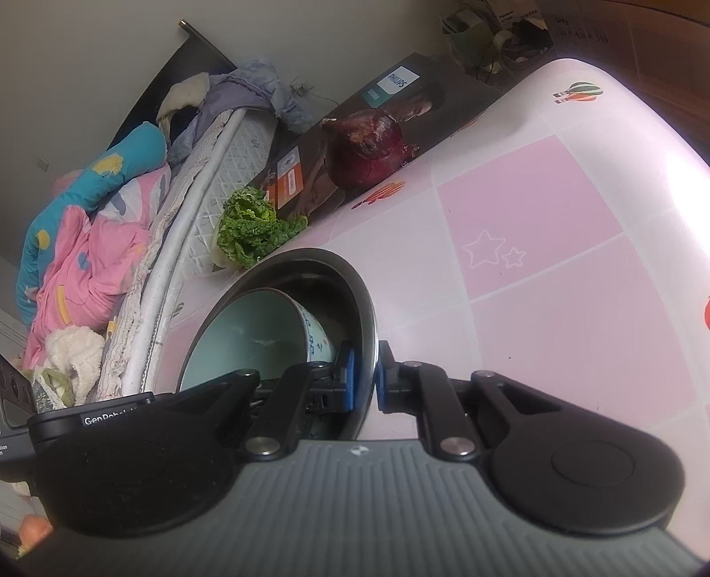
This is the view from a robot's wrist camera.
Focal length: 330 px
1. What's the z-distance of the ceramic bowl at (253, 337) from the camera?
19.2 cm
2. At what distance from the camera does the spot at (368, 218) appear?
28.1 cm
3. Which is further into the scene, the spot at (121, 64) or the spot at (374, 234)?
The spot at (121, 64)
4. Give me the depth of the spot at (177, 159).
110.1 cm
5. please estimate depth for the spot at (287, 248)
37.6 cm
